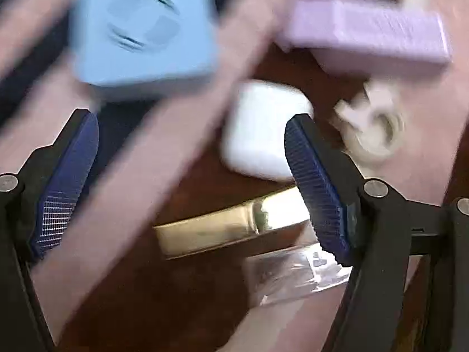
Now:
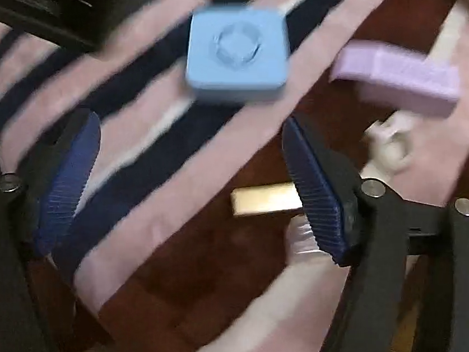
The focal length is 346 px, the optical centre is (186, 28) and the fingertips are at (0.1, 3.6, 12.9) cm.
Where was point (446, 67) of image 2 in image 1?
[424, 16]
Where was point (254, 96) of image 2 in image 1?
[176, 86]
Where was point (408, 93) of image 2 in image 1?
[385, 56]
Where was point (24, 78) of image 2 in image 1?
out of view
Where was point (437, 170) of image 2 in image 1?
[434, 151]
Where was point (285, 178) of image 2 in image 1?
[231, 197]
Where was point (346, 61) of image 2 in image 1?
[299, 22]
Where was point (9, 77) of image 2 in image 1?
out of view
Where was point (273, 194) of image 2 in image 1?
[215, 229]
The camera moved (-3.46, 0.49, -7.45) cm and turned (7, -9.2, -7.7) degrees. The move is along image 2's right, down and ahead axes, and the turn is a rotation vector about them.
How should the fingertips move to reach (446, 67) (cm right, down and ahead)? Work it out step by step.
In image 1: (424, 16)
Lens distortion: too large to triangulate
Depth ≈ 22.8 cm
Right of the camera ≈ 21.8 cm
Down from the camera ≈ 3.3 cm
Offset = (right, down, depth) - fingertips = (21.8, 3.3, 22.8) - (0.1, 3.6, 12.9) = (21.7, -0.3, 9.9) cm
If I closed now, would that point be between the fingertips? no
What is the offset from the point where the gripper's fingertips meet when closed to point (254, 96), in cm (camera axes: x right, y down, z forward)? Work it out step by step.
In image 1: (176, 86)
Lens distortion: small
Corrected for the turn = (176, 86) rotated by (-7, 9.2, 7.7) degrees = (221, 133)
Disparity in y = 133 - 96 = 37 px
Pixels from centre = 133 - 28 = 105 px
Depth = (focal length * move down - pixels from centre * move ahead) / disparity = (346 * 0.49 - 105 * (-7.45)) / 37 = (169.54 - (-782.25)) / 37 = 951.79 / 37 = 25.7 cm
Right of the camera ≈ 5.2 cm
Down from the camera ≈ 5.1 cm
Offset = (right, down, depth) - fingertips = (5.2, 5.1, 25.7) - (0.1, 3.6, 12.9) = (5.1, 1.5, 12.8) cm
If I closed now, would that point be between the fingertips? no
